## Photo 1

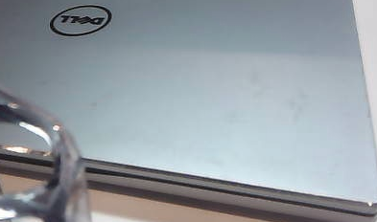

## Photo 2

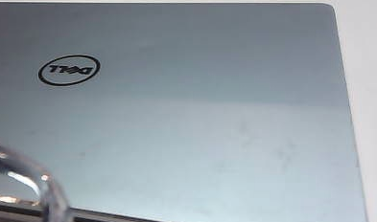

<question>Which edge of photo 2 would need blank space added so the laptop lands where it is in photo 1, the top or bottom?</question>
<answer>bottom</answer>
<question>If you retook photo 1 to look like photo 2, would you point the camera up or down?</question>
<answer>up</answer>
